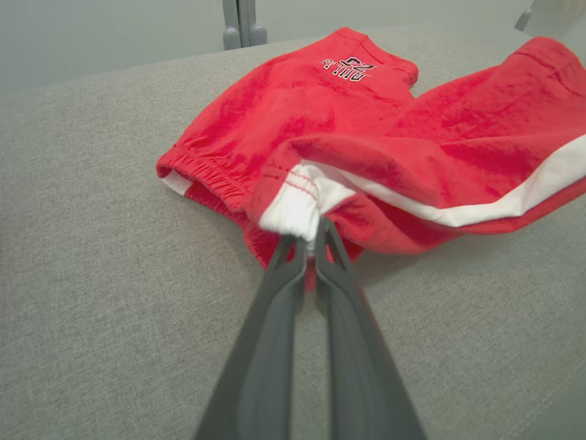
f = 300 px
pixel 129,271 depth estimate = 8.0 inches
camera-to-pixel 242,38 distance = 28.1 inches
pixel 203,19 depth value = 25.4 inches
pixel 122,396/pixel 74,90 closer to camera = Pixel 122,396
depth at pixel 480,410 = 7.5 inches
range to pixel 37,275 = 7.7 inches
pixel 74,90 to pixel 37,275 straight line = 9.2 inches
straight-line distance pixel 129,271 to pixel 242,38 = 27.6 inches
